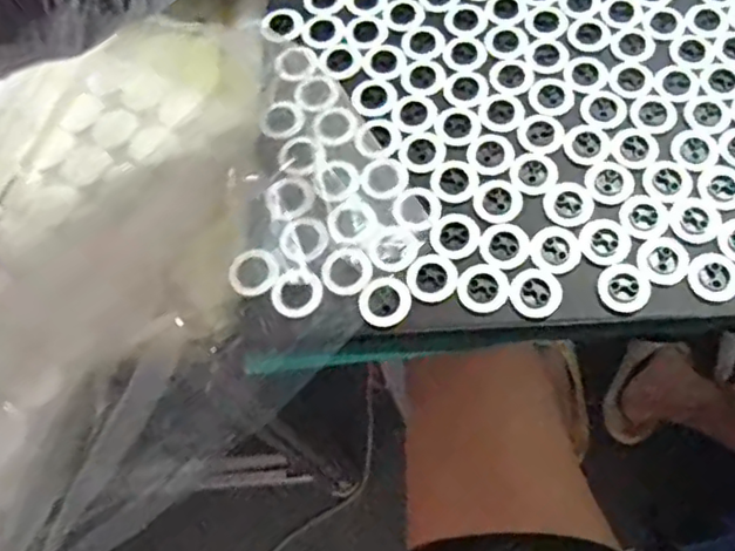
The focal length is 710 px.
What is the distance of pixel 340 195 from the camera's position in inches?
16.57

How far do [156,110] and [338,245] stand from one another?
155 millimetres

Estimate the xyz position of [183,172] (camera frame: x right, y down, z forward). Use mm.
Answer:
(-110, -62, 445)

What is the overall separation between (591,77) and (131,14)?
292 mm

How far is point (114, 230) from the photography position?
43.6 cm

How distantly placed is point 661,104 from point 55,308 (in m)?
0.377

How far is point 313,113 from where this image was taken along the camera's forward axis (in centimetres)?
44.6

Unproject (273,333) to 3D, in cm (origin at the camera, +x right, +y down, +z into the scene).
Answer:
(-5.0, 3.2, 39.8)

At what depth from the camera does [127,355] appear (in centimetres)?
40.2

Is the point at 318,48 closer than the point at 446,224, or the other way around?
the point at 446,224

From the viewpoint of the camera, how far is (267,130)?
446 mm

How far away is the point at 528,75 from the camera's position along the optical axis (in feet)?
1.457

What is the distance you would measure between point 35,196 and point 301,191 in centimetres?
16.0

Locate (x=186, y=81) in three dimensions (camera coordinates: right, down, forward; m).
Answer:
(-0.114, -0.124, 0.468)

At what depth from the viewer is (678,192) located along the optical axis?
0.401 meters

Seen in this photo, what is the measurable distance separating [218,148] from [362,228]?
10.7 cm

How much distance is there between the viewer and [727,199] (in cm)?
39.4

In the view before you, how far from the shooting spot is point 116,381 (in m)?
0.398

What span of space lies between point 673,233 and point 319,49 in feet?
0.831

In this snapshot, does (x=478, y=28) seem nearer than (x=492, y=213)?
No

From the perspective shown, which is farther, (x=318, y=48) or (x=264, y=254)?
(x=318, y=48)
